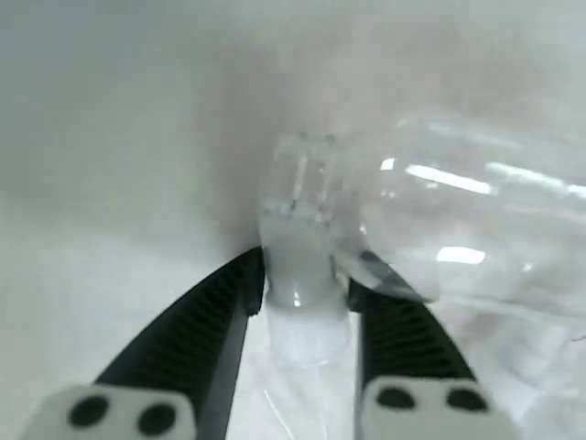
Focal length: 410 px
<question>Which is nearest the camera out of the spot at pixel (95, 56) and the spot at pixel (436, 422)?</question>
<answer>The spot at pixel (436, 422).</answer>
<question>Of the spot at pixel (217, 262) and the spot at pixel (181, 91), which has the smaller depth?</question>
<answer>The spot at pixel (181, 91).</answer>
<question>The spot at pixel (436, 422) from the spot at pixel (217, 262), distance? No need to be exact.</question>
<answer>90 mm.</answer>
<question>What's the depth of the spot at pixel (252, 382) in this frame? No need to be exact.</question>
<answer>164 mm.</answer>
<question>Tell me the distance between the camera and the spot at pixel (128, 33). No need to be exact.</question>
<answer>111 mm.</answer>
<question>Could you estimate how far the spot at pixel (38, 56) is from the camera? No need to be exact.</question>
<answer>113 mm.</answer>
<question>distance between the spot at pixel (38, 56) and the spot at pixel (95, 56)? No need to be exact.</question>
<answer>16 mm.</answer>
